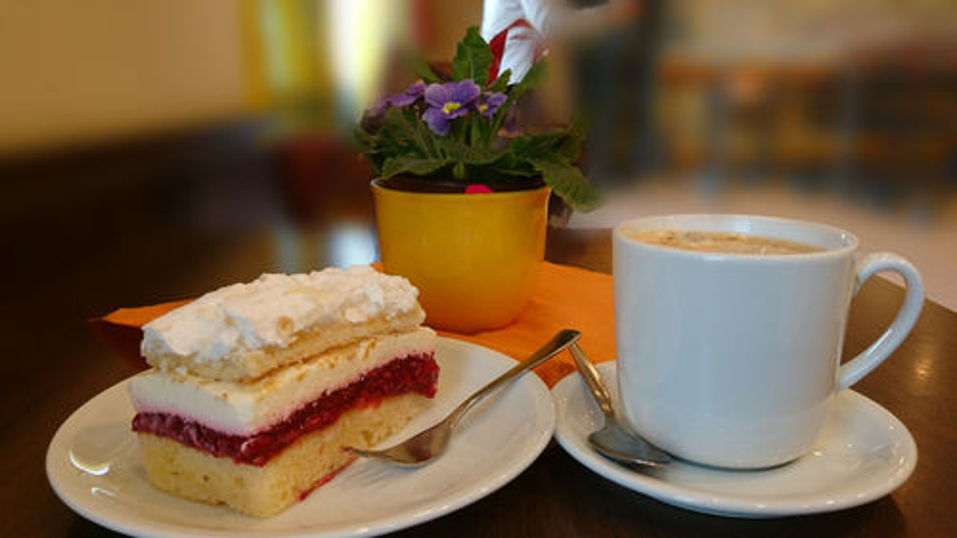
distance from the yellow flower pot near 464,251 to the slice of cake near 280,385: 155 millimeters
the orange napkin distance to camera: 458 millimeters
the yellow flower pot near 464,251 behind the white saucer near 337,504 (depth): 137 millimeters
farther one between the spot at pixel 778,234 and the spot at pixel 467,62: The spot at pixel 467,62
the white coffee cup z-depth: 293 millimeters
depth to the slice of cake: 317 millimeters
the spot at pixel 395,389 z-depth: 373 millimeters
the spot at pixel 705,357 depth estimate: 299 millimeters
